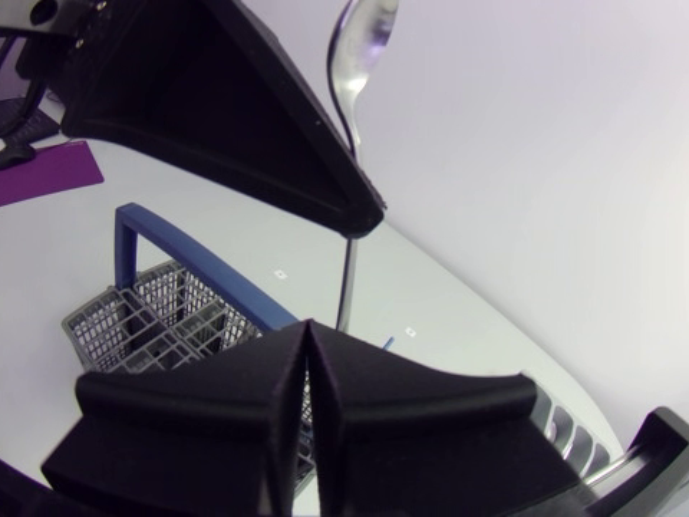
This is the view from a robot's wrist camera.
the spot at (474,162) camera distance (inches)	25.7
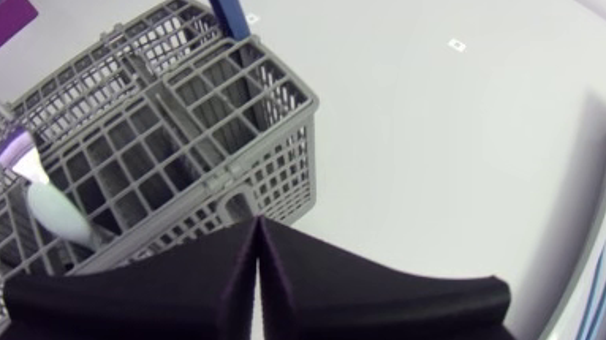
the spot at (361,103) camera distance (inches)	12.5
